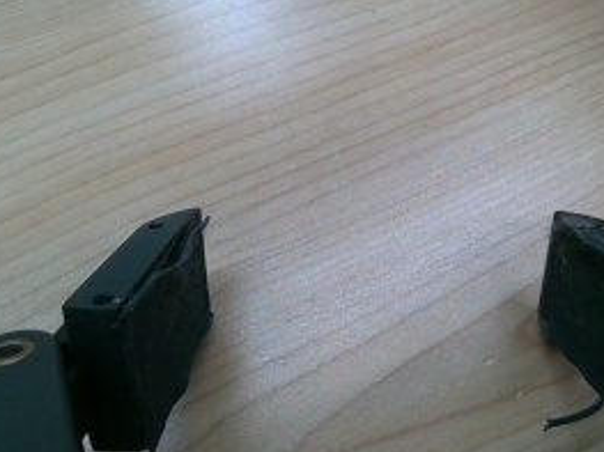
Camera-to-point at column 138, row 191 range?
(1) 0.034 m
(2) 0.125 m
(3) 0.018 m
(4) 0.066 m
2
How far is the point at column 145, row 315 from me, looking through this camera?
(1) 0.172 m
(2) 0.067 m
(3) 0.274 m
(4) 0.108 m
2
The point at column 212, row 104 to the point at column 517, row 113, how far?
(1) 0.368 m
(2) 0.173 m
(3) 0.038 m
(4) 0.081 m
4
